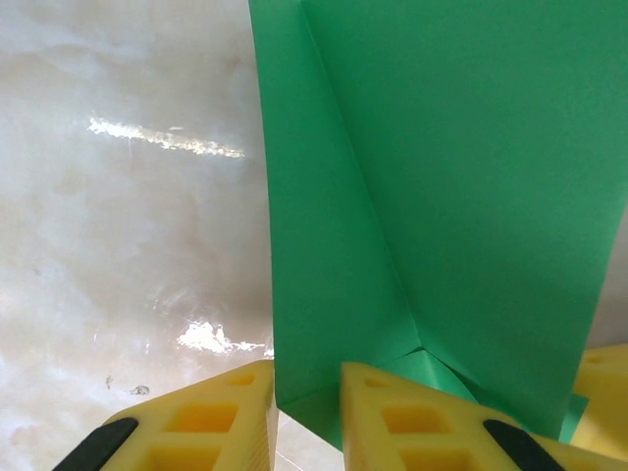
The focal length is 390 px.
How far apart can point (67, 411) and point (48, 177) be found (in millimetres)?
75

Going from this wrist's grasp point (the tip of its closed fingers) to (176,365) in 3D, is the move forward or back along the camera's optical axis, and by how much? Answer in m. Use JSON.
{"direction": "forward", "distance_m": 0.026}

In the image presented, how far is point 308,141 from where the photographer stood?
0.101 metres

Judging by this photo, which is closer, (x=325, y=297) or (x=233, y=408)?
(x=233, y=408)

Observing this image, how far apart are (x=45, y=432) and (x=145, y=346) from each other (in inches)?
1.83

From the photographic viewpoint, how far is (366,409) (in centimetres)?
6.8

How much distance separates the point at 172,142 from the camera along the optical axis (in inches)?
4.13

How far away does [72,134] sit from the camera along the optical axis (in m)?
0.104

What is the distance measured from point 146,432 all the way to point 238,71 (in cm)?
8.5

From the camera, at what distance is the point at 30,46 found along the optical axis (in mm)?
98

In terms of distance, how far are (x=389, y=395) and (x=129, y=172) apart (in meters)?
0.087

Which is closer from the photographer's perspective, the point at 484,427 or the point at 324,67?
the point at 484,427

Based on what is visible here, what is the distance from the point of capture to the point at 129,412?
0.218 ft

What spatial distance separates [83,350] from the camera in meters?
0.118

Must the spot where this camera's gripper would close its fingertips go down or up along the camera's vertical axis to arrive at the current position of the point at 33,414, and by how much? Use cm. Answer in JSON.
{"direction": "down", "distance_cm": 2.2}

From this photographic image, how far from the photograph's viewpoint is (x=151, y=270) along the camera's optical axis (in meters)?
0.113

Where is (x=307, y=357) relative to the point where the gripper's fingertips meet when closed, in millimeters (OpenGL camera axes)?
(-1, 5, -3)

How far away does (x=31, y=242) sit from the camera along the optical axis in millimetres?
110

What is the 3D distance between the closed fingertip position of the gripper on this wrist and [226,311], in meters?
0.036

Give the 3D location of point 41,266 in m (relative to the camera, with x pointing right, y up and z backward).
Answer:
(-0.078, -0.008, -0.112)

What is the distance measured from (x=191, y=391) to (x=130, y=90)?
7.8 cm

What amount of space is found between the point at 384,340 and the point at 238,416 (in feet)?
0.168

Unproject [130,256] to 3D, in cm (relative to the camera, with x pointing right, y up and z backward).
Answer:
(-5.2, -0.5, -11.2)

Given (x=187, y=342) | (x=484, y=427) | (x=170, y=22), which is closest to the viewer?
(x=484, y=427)

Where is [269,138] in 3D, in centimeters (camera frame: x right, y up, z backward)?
(-1.0, 2.6, -10.2)

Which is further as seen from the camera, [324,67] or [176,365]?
[176,365]

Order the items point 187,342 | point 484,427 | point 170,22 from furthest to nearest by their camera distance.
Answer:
1. point 187,342
2. point 170,22
3. point 484,427
